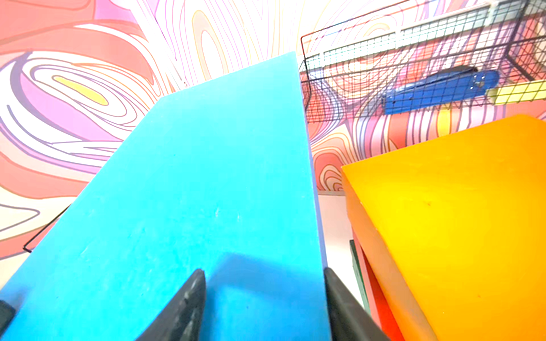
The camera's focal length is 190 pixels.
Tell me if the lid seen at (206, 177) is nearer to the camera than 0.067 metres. no
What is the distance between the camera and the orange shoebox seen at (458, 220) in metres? 0.197 metres
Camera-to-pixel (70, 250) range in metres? 0.151 metres
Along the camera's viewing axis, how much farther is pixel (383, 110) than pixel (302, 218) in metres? 0.388 metres
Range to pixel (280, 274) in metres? 0.098 metres
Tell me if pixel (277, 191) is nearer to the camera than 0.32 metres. yes
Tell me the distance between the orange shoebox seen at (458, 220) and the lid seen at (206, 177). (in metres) 0.255 metres
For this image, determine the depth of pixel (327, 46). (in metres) 0.462 metres
